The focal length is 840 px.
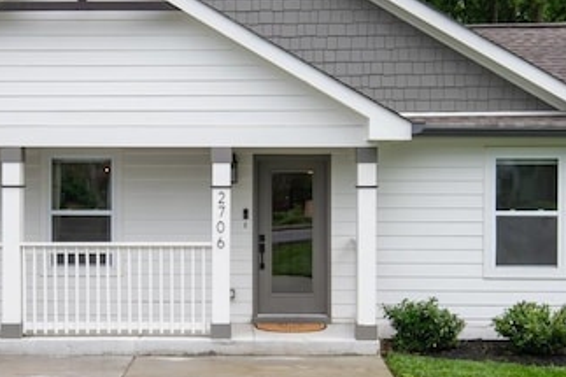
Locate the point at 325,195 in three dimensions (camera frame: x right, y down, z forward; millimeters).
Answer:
(549, 94, 11085)

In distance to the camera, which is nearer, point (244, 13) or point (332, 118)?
point (332, 118)

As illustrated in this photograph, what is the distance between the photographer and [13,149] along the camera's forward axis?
9.56 metres

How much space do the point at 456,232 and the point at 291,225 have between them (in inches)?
83.3

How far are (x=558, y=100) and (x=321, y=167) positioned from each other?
121 inches

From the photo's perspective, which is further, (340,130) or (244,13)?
(244,13)

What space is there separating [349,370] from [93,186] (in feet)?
14.0

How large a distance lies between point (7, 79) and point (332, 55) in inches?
167

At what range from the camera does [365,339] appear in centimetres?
976

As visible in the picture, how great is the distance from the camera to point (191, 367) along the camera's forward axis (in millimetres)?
8950

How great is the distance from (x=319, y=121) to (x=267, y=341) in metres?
2.61

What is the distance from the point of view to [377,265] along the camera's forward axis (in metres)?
10.7

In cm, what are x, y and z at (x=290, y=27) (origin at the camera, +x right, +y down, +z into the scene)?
(9, -219, 1146)

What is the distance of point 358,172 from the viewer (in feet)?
32.4

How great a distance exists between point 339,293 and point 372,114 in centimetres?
263

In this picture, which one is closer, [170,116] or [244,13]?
[170,116]

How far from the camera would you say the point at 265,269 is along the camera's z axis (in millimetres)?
11111

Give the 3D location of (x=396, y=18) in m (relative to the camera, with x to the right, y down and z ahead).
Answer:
(1.51, -2.26, 11.31)

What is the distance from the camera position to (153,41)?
9.62 metres

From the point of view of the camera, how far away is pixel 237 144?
9659mm

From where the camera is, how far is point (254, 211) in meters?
11.1
